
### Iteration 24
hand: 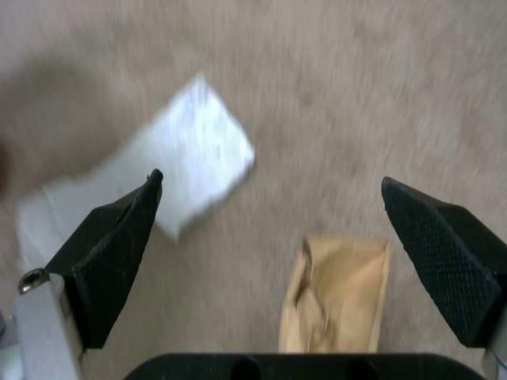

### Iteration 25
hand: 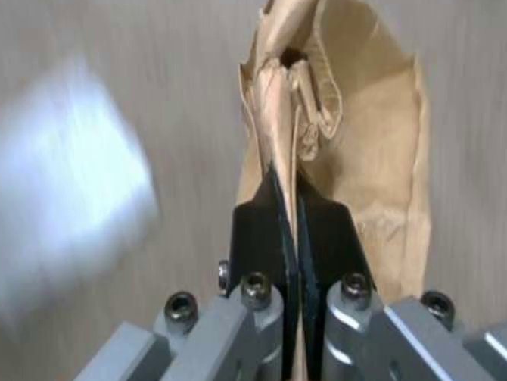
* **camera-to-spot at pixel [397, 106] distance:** 15.1 cm
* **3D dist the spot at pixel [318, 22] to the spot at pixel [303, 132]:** 3.0 cm
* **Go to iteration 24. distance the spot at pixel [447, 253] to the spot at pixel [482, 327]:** 1.8 cm
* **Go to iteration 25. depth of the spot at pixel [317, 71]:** 13.6 cm
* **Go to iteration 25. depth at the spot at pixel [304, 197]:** 11.9 cm
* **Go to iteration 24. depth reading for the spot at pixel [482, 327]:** 7.3 cm
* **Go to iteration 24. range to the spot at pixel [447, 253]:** 8.3 cm
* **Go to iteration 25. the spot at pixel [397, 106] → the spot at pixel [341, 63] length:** 2.9 cm
